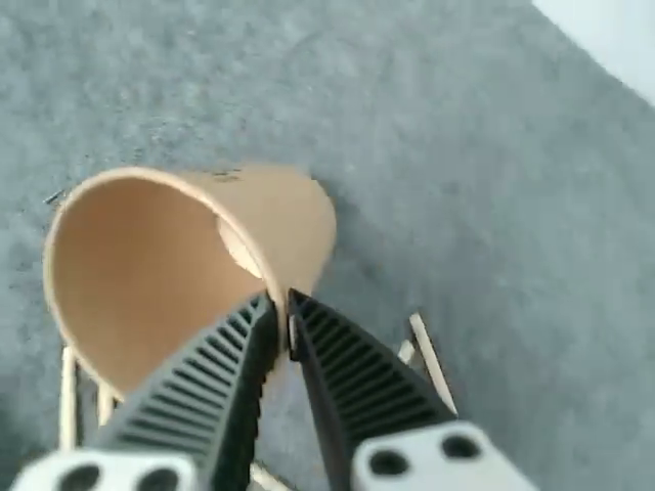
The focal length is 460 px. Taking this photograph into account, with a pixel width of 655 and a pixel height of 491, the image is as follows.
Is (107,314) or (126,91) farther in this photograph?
(126,91)

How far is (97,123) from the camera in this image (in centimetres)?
23.7

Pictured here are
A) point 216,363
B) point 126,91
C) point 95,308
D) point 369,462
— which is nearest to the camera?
point 369,462

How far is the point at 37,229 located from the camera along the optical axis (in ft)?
0.776

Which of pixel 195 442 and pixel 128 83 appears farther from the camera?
pixel 128 83

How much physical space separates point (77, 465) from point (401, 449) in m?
0.050

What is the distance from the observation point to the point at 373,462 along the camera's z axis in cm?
7.3

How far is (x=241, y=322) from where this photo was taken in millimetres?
112

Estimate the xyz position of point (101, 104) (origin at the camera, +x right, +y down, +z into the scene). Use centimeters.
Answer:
(-11.0, -7.0, 23.7)

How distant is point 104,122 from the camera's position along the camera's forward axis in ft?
0.777

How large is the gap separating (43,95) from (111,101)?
0.114 feet

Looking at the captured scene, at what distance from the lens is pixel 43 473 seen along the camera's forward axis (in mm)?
70

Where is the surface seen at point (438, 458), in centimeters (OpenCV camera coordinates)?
(1.9, 3.4, 7.3)

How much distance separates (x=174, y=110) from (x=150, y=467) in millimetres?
198

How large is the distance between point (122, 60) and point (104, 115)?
0.029m

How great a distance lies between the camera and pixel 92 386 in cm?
22.4

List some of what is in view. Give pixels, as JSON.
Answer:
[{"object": "paper cup", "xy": [155, 266]}]

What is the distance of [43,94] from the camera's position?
237 millimetres
